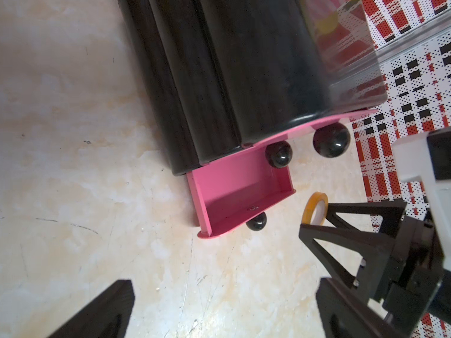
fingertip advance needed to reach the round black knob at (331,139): 10.4 cm.
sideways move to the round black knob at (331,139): 9.2 cm right.
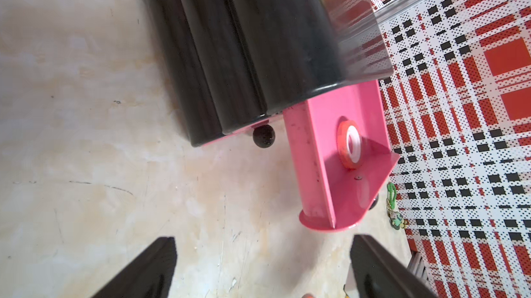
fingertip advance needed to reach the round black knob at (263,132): 18.8 cm.
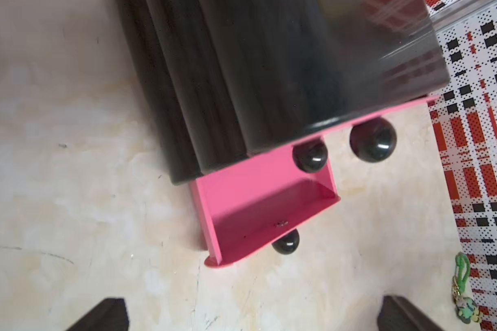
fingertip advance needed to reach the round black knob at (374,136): 10.5 cm.
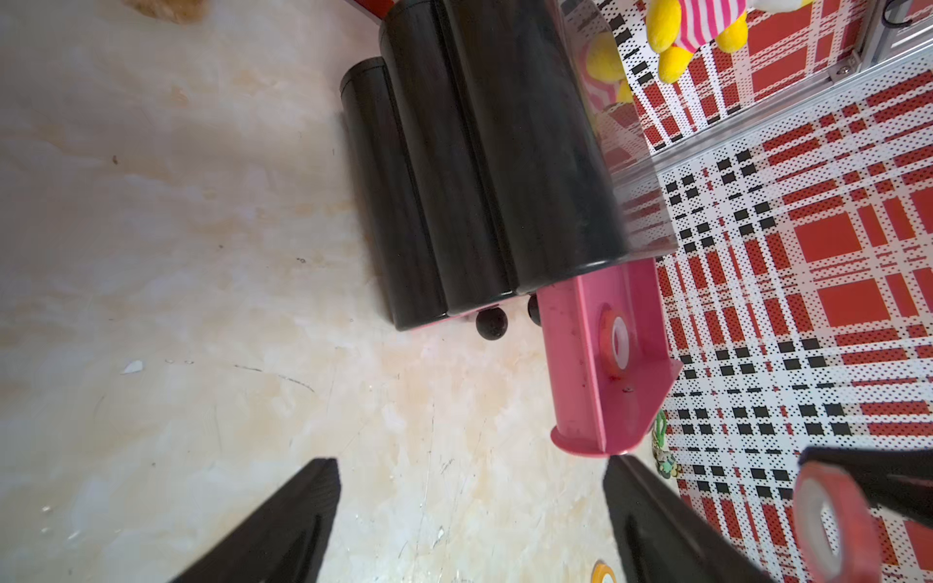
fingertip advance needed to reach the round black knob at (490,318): 19.7 cm.
